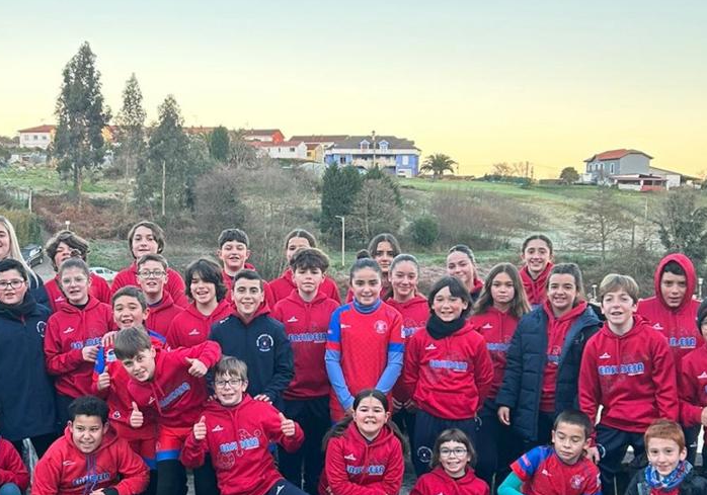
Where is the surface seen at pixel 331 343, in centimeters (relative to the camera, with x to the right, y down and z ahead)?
(-13, 56, 519)

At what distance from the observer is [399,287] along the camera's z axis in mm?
5599

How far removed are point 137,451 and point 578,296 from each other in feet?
8.83

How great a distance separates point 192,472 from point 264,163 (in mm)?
56492

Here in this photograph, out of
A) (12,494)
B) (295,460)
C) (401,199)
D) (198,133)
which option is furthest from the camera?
(198,133)

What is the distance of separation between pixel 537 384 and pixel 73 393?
8.78 ft

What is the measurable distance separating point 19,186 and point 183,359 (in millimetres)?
58565

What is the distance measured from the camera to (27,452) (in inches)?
219

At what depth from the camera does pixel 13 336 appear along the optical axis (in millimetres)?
4958

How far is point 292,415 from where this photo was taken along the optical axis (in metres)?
5.35

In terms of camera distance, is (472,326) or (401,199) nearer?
(472,326)

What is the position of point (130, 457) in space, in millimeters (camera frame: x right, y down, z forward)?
(-1224, 1150, 4787)

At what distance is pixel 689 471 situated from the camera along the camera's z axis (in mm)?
4599

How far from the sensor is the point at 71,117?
59643 mm

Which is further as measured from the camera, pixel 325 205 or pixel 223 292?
pixel 325 205

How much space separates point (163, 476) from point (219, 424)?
0.45 metres

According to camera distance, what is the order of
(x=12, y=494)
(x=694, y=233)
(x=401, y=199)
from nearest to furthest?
1. (x=12, y=494)
2. (x=694, y=233)
3. (x=401, y=199)

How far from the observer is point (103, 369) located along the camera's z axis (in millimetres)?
4829

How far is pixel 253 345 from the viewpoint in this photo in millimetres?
5003

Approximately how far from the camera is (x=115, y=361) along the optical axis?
4.78 m

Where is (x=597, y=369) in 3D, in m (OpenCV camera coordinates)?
(1.32, 0.67, 5.00)

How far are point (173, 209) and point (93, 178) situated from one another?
1231cm
